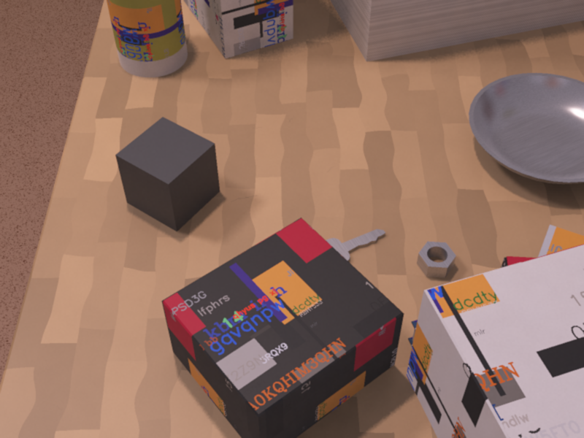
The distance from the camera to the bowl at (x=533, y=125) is 0.544 meters.
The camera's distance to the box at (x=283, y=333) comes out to 0.376 meters.
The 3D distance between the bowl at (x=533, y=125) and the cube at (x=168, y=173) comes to 0.260 meters.
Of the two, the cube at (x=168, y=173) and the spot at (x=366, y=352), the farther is the cube at (x=168, y=173).
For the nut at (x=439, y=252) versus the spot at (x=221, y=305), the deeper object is the nut at (x=439, y=252).
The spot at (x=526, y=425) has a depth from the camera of 0.262 meters.
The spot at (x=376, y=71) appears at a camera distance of 0.592 meters.
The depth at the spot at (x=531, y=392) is 0.271 meters.
